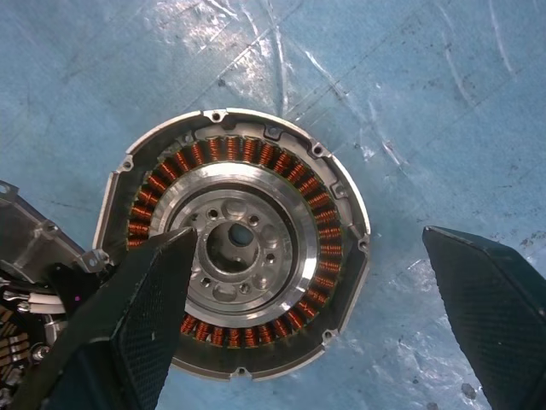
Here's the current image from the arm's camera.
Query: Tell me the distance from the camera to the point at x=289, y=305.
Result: Approx. 124 millimeters
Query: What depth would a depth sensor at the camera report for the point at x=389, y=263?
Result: Approx. 146 millimeters
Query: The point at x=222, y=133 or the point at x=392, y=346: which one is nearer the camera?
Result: The point at x=222, y=133
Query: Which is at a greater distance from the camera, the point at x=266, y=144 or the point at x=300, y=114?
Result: The point at x=300, y=114
